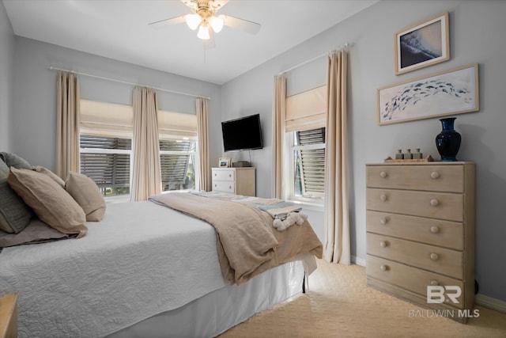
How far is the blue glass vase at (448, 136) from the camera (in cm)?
186.5
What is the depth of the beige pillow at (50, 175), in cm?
177.7
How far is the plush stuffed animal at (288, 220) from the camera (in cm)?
182.4
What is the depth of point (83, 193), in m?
1.692
